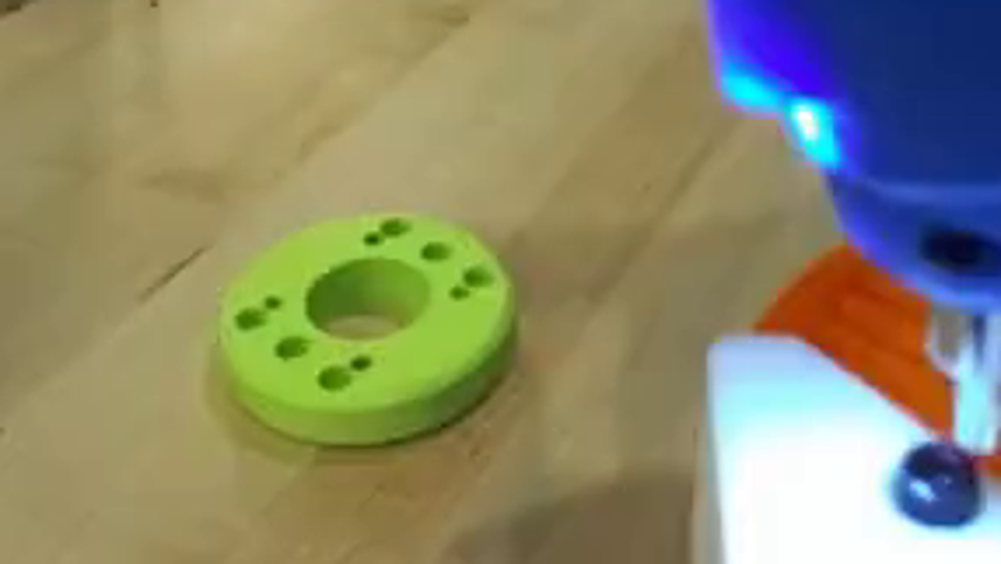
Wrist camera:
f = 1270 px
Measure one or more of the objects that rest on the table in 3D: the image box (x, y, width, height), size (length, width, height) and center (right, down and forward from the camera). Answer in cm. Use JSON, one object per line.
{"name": "green round disc", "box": [217, 214, 297, 231], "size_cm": [8.4, 8.2, 2.1], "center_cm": [-3.9, 1.7, 40.2]}

